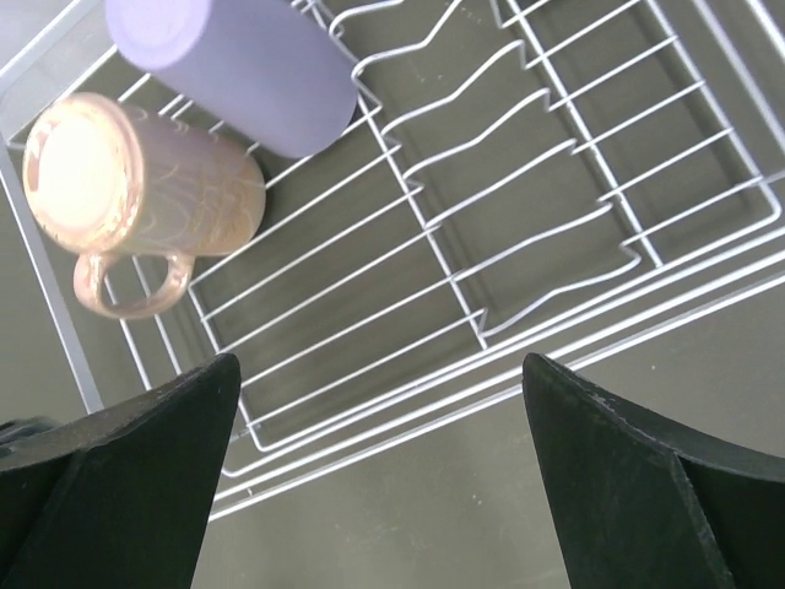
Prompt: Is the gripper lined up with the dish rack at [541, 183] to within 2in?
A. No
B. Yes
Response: A

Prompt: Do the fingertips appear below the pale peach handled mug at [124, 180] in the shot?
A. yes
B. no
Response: A

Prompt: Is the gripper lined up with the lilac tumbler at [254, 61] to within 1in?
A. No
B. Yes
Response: A

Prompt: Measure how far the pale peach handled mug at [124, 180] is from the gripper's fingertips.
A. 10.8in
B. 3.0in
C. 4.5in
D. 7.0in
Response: D

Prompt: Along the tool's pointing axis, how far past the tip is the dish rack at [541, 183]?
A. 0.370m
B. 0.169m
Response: B

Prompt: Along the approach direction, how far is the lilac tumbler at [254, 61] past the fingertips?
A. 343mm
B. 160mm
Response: B

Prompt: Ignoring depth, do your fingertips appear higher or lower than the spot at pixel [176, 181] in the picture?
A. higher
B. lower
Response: B

